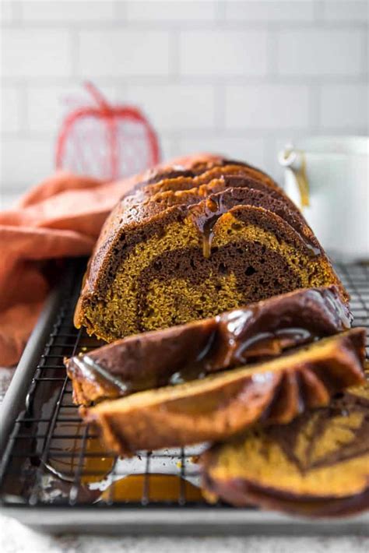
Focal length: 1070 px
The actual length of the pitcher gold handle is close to 4 centimetres.
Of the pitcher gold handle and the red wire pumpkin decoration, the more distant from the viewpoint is the red wire pumpkin decoration.
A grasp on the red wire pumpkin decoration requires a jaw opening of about 9 centimetres.
